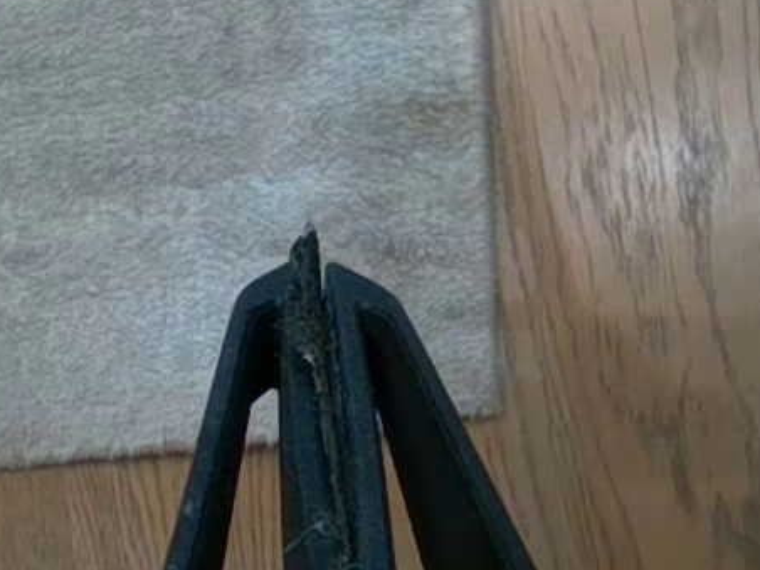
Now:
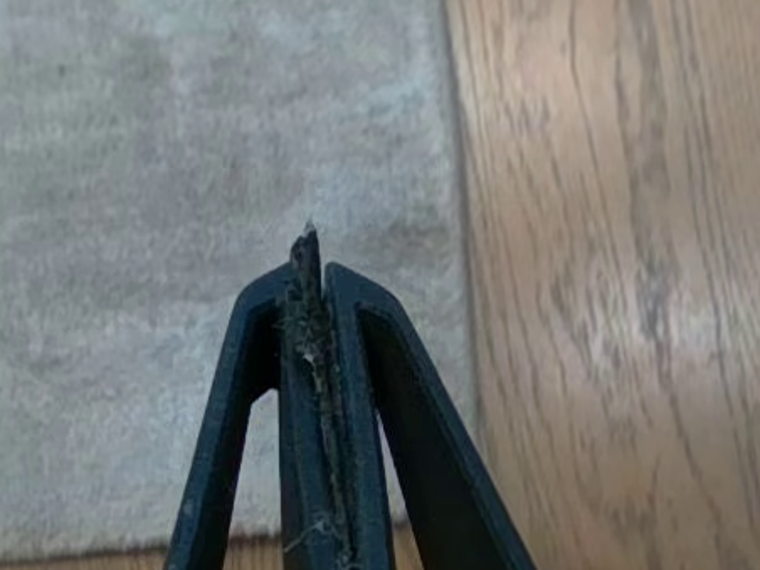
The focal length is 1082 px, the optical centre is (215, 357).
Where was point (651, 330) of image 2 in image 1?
[691, 217]
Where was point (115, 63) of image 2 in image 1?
out of view
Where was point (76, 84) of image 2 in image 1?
out of view
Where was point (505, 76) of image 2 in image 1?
out of view
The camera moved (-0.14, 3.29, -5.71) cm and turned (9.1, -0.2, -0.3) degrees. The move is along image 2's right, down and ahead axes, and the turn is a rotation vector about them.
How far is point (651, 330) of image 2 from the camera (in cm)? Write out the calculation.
Match in image 1: (691, 217)
Lens distortion: small
With the camera's turn undone = (691, 217) rotated by (-9.1, 0.2, 0.3) degrees = (692, 392)
Shift in y = 392 − 330 = 62 px
Pixels from centre = 392 − 357 = 35 px
Depth = (focal length × move down − pixels from centre × move ahead) ÷ shift = (1082 × 3.29 − 35 × (-5.71)) ÷ 62 = (3559.78 − (-199.85)) ÷ 62 = 3759.63 ÷ 62 = 60.6 cm
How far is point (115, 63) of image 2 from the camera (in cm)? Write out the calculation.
Match in image 1: out of view, so can't triangulate
Depth ≈ 62.6 cm
